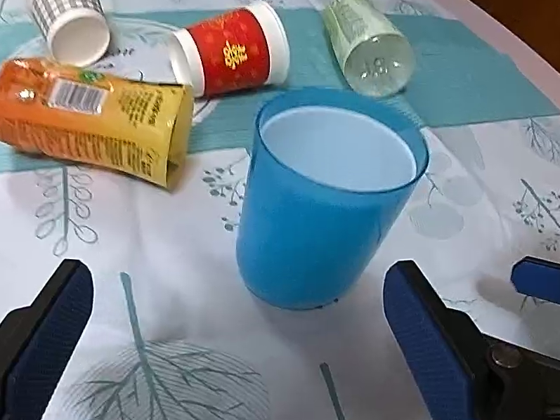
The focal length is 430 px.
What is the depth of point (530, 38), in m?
1.577
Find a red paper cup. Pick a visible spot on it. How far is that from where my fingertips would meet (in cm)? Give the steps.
Where the fingertips would meet: pixel (231, 266), depth ~ 13.1 cm
Red paper cup: pixel (233, 51), depth ~ 31.0 cm
Ahead = object depth - fingertip depth = 31.0 - 13.1 = 17.9 cm
Right of the fingertips ~ 0.1 cm
Down from the fingertips ~ -10.9 cm
Total distance = sqrt(ahead**2 + right**2 + down**2) = sqrt(17.9**2 + 0.1**2 + (-10.9)**2) = 21.0 cm
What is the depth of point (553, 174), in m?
0.323
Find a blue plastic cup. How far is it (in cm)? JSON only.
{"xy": [339, 162], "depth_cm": 16.5}
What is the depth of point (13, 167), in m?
0.263
